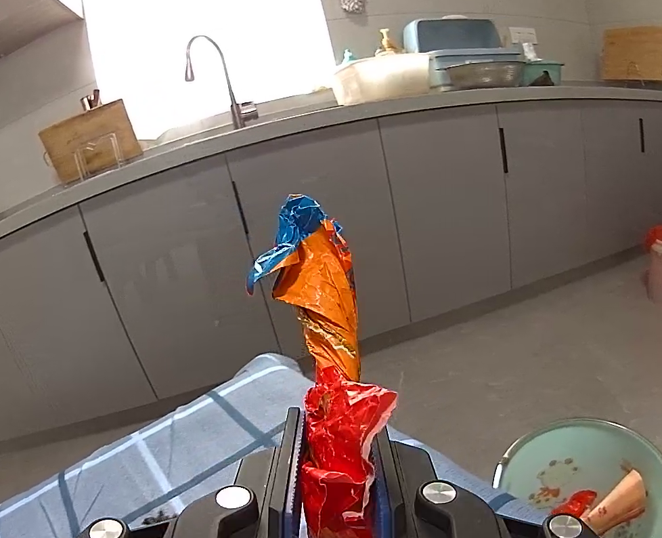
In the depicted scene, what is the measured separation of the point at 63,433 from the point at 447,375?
1.292 m

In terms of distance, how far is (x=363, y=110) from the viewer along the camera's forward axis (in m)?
1.081

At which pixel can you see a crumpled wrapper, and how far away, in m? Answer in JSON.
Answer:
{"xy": [334, 404], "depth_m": 0.102}

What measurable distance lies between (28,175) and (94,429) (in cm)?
104.5

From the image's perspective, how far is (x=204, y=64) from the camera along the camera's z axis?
1.398 meters

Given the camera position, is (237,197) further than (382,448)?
Yes

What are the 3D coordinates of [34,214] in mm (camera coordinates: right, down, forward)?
(-810, -172, 937)

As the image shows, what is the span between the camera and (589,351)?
1092mm

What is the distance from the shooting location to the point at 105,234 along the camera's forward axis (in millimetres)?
1015

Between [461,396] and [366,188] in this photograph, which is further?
[366,188]

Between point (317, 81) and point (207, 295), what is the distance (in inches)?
38.39

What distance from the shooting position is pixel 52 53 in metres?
1.248

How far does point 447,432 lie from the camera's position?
37.57 inches

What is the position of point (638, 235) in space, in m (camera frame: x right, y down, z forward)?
(1.372, -0.189, 1.503)

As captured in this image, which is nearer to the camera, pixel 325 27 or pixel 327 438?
pixel 327 438

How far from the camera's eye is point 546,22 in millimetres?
1680

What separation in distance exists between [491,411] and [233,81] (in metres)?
1.348

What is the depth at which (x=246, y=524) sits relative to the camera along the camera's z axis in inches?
2.61
